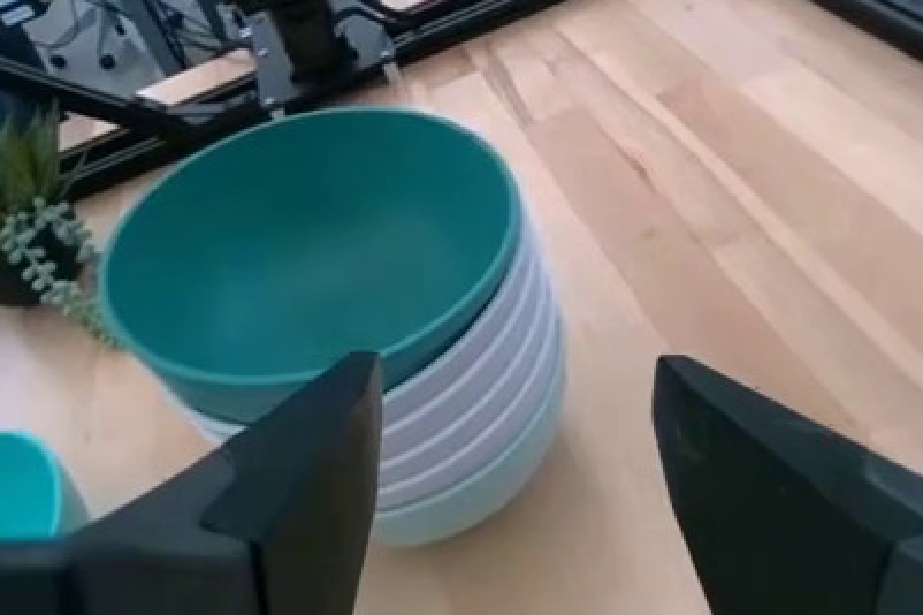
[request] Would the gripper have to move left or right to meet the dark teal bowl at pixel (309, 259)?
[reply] Left, I think.
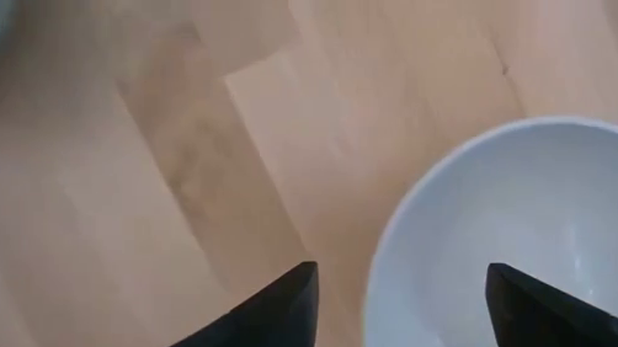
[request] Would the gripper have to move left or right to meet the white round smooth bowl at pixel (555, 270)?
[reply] Right, I think.
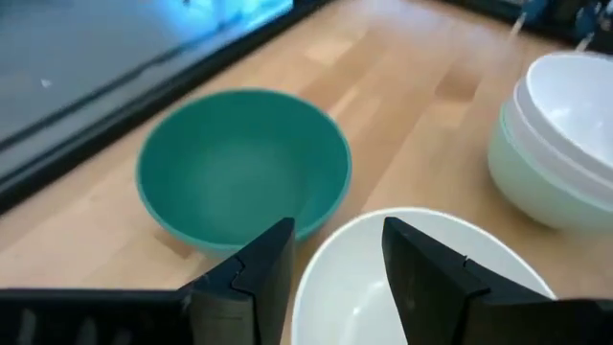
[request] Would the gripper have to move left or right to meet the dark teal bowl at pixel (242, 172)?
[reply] Left, I think.
